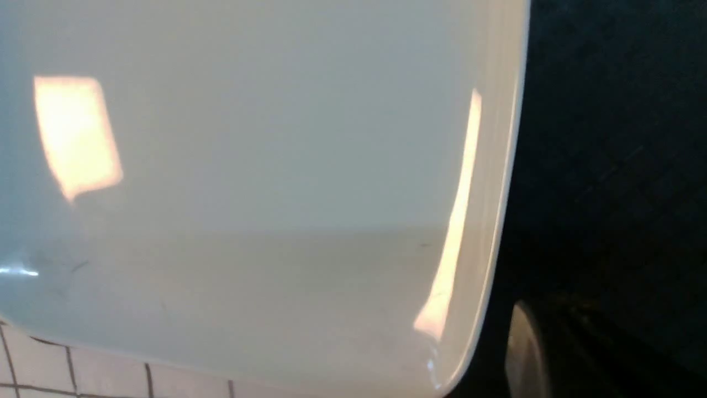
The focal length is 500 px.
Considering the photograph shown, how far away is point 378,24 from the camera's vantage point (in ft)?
0.63

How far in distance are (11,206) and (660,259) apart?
0.30m

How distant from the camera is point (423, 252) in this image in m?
0.21

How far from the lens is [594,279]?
19.1 cm

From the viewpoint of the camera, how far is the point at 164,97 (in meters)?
0.22

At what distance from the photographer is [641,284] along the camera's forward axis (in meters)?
0.19

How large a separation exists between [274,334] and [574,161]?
0.496 feet

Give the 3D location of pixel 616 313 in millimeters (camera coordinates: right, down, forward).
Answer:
(96, 40, 190)

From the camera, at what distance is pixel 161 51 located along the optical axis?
0.718ft

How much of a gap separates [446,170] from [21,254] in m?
0.23

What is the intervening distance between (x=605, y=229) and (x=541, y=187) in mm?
28

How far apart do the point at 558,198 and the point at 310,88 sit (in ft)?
0.35

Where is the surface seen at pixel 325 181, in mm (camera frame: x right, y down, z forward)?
(-17, -11, 215)

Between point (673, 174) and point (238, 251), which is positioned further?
point (238, 251)

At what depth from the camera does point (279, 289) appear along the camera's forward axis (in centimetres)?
23.2

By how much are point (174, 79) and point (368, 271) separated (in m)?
0.12

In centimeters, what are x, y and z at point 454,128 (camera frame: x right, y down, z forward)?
(3.5, -3.1, 19.3)

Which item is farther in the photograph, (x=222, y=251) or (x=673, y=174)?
(x=222, y=251)

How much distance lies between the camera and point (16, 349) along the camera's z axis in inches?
11.52

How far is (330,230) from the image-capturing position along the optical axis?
0.720 feet
